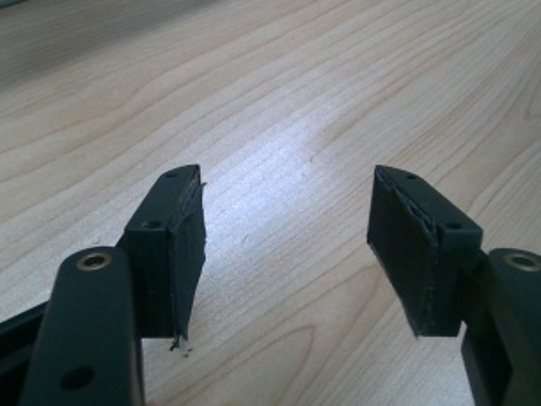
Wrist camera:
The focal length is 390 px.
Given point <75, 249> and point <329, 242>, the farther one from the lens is point <329, 242>.
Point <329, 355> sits 14.0 centimetres from the camera.
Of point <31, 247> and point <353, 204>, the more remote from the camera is point <353, 204>.
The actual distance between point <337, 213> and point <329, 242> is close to 1.4 centimetres.
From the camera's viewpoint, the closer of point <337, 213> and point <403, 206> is point <403, 206>.
